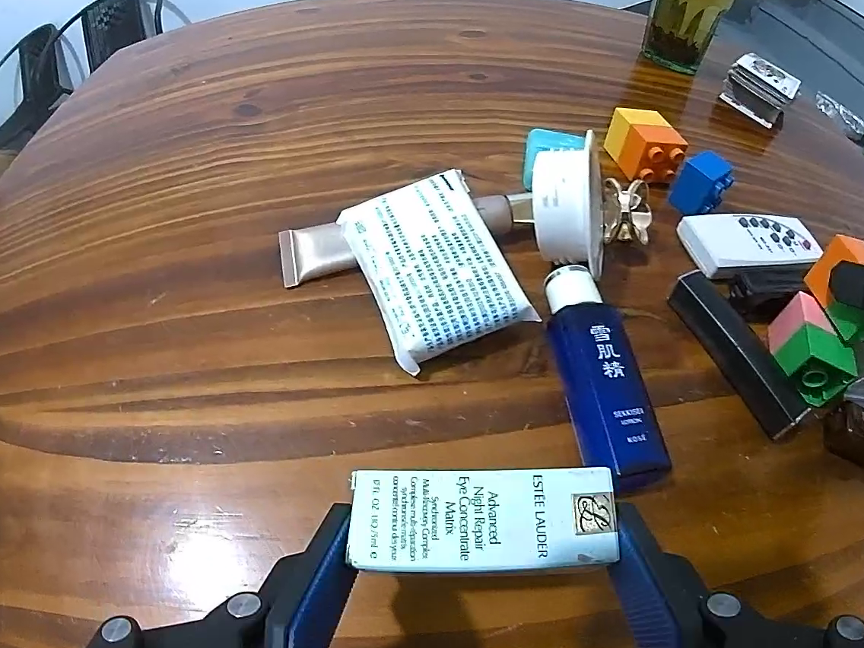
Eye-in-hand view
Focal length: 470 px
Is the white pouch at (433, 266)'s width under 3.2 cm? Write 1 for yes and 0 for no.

0

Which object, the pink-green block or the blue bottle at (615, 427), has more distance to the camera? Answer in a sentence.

The pink-green block is more distant.

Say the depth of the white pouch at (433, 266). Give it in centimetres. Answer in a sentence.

The camera is 16.7 cm from the white pouch at (433, 266).

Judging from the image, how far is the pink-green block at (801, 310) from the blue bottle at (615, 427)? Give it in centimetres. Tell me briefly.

About 11.5 cm, straight-line.

